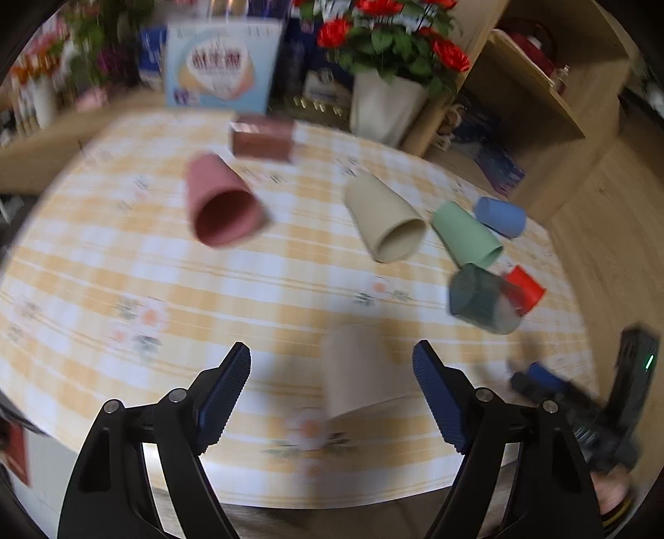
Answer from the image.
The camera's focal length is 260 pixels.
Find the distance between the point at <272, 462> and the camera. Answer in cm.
16.0 centimeters

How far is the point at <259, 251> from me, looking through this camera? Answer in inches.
10.4 inches

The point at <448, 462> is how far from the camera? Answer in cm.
18.9 centimeters

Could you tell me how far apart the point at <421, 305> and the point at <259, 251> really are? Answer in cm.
19.3 centimeters

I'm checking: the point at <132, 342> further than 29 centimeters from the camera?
no

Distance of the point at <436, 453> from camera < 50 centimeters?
yes

